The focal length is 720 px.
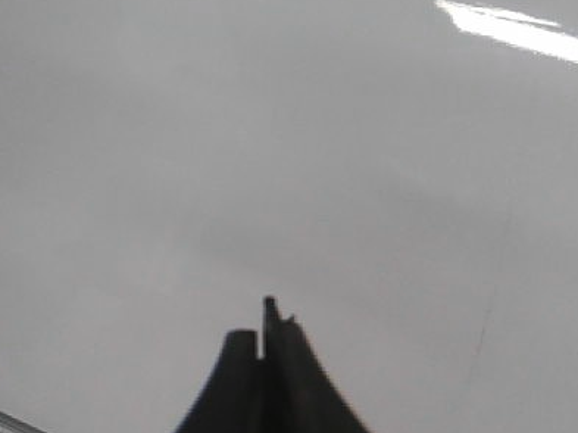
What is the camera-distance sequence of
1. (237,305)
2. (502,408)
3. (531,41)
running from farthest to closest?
(237,305)
(502,408)
(531,41)

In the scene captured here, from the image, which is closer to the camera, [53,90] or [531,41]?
[531,41]

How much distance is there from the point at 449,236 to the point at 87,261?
19.3 cm

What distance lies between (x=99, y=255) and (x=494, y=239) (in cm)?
20.5

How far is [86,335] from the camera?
1.322 feet

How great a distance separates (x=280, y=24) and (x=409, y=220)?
4.43 inches

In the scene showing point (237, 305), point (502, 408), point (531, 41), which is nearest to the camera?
point (531, 41)

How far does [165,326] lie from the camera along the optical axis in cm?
38.8

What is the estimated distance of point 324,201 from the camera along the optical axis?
35.4 cm

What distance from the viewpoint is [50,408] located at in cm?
41.8

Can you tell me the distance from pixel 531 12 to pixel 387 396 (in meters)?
0.189

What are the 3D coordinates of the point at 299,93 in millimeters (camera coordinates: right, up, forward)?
(5, 60, 350)

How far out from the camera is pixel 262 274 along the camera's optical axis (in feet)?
1.209

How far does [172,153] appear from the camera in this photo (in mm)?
372

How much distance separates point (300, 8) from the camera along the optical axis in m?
0.343

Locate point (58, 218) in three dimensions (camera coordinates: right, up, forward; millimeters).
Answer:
(-128, -1, 396)

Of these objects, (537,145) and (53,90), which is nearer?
(537,145)

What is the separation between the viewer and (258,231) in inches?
14.40

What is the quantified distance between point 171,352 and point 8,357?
4.13 inches

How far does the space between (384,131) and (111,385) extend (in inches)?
8.09

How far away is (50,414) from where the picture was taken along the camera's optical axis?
1.373 ft

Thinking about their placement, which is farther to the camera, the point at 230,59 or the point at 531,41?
the point at 230,59

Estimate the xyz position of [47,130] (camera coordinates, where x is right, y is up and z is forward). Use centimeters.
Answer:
(-13.2, 4.7, 39.0)
